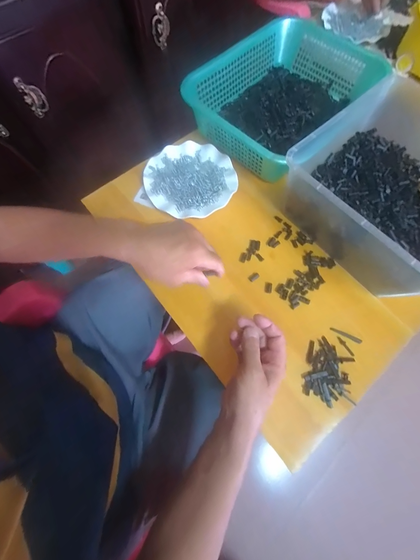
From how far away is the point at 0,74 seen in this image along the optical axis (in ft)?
1.491

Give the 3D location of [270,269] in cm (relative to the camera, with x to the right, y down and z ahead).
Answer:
(11.1, -2.3, 44.9)

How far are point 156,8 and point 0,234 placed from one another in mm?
627

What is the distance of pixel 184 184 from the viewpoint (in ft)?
1.560

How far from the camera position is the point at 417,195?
47.8 centimetres

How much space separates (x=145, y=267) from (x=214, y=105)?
0.461m

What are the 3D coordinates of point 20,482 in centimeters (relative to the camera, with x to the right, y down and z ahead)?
(-16.6, 17.4, 22.8)

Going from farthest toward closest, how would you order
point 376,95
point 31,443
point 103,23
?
point 103,23 → point 376,95 → point 31,443

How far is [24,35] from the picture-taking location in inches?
16.80

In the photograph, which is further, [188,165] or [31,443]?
[188,165]

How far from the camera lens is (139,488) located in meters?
0.423

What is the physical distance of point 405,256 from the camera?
30.7cm

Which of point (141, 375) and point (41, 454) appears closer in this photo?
point (41, 454)

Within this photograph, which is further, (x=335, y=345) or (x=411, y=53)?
(x=411, y=53)

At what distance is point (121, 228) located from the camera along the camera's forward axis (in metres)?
0.297

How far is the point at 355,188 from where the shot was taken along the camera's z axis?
0.471 metres

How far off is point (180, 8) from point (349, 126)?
1.694ft

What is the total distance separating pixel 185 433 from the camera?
449 mm

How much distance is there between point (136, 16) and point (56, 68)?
0.218 meters

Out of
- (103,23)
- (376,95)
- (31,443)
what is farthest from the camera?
(103,23)

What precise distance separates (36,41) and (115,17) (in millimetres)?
176

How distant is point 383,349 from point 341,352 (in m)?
0.066

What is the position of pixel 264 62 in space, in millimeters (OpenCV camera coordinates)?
(136, -545, 560)
